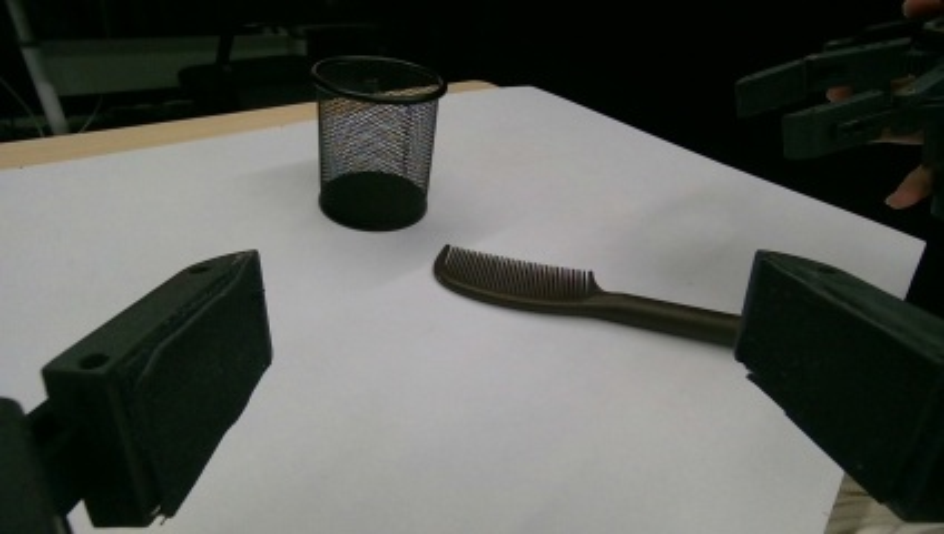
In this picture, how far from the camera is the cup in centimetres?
32.1 cm
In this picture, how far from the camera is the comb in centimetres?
31.6 cm
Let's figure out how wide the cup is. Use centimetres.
7.6 cm
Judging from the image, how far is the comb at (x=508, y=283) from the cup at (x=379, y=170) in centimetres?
11.4 cm
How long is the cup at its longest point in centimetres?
12.8 cm
